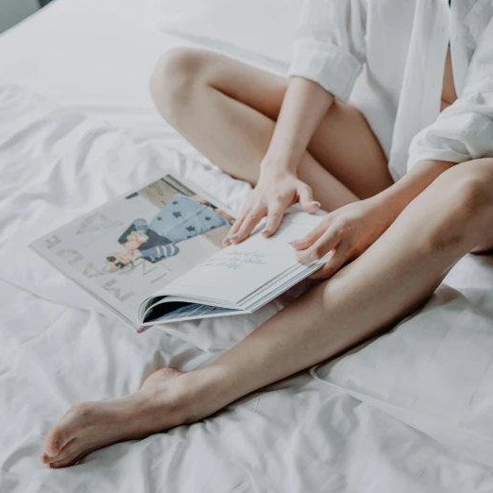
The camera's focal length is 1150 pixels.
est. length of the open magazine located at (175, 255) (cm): 39
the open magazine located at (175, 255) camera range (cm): 157
